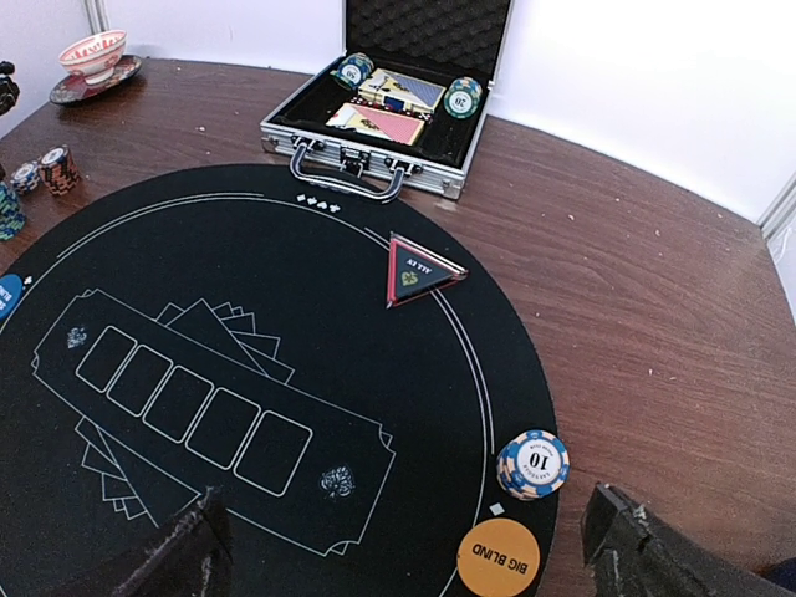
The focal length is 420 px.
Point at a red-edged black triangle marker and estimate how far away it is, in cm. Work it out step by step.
Location: (418, 270)
Endpoints: (389, 271), (466, 275)
Apparent size = √((466 - 389)² + (275 - 271)²) = 77 px
Actual size ≈ 5.8 cm
Depth = focal length × actual size / apparent size = 420 × 5.8 / 77 = 31.6 cm
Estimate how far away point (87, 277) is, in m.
0.279
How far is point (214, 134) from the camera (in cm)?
41.1
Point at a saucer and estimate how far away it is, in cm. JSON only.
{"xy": [72, 90], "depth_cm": 46.1}
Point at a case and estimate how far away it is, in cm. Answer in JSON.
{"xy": [438, 42], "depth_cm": 45.7}
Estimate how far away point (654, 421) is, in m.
0.268
